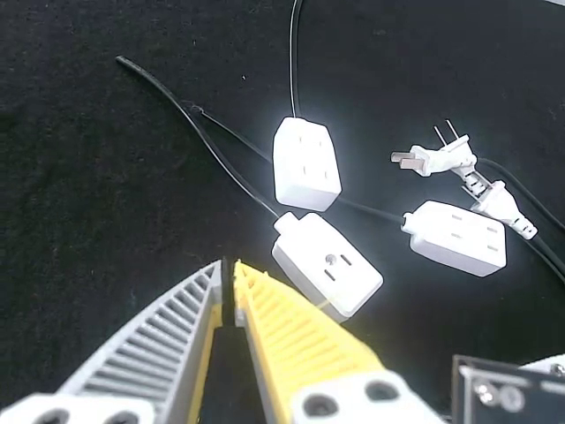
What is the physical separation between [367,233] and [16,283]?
16.6 cm

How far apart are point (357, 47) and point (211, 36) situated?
105 millimetres

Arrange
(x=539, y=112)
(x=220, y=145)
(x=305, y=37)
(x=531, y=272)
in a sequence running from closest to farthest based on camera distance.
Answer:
(x=220, y=145), (x=531, y=272), (x=305, y=37), (x=539, y=112)

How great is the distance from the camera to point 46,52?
21.0cm

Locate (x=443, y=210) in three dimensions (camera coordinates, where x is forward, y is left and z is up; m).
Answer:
(0.221, -0.093, -0.002)

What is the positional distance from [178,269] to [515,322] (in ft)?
0.61

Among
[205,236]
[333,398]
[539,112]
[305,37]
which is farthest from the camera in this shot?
[539,112]

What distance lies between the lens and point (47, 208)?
17.6 cm

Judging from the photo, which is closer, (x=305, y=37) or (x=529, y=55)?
(x=305, y=37)

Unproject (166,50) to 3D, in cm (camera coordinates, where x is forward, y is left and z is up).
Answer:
(23.4, 6.2, 9.0)

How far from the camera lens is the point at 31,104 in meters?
0.20

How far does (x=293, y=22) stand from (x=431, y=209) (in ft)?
0.52

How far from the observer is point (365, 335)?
194 millimetres

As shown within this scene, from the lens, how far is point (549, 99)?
0.33 metres

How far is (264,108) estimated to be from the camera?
0.24 meters

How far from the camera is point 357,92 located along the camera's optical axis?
0.27m

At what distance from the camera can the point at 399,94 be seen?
0.913ft

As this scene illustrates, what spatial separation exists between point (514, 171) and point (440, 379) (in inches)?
6.35

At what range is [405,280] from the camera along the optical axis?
0.21 m

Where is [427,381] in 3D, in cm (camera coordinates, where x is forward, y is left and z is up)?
(19.3, -7.4, -8.4)

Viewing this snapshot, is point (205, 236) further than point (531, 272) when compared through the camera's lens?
No

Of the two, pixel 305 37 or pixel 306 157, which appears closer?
pixel 306 157

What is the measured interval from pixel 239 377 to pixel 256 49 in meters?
0.19
